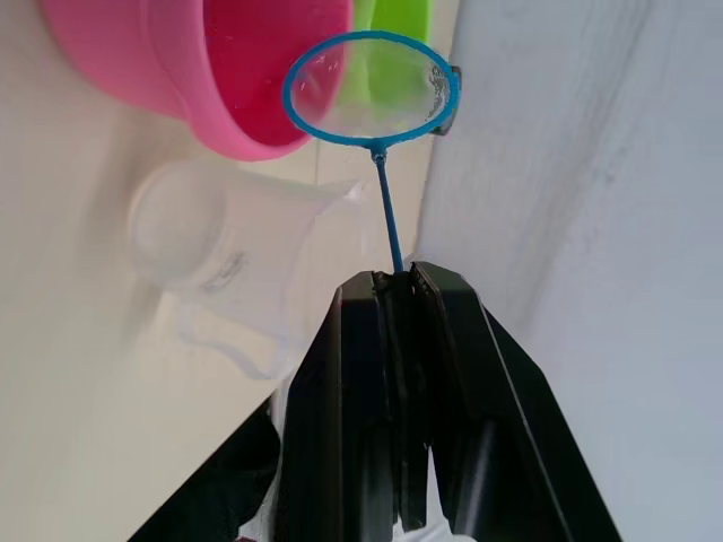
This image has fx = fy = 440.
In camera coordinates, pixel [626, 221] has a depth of 25 inches.
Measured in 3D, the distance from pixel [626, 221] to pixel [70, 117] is 27 inches.
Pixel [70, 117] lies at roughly 8 inches from the camera.
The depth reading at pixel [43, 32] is 7 inches.
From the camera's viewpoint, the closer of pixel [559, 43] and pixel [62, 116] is pixel [62, 116].
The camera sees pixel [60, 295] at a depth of 9 inches.
